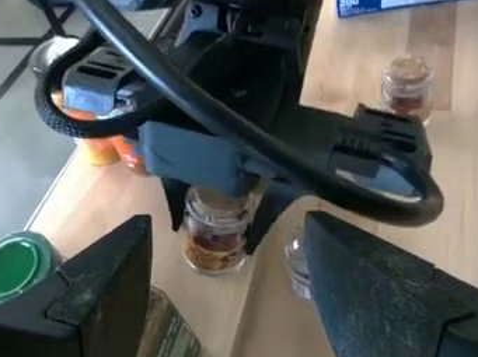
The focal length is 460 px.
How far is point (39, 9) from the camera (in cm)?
259.4
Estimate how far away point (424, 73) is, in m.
0.359
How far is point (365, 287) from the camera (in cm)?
7.6
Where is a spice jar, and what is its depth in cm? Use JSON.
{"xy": [217, 213], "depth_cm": 24.4}
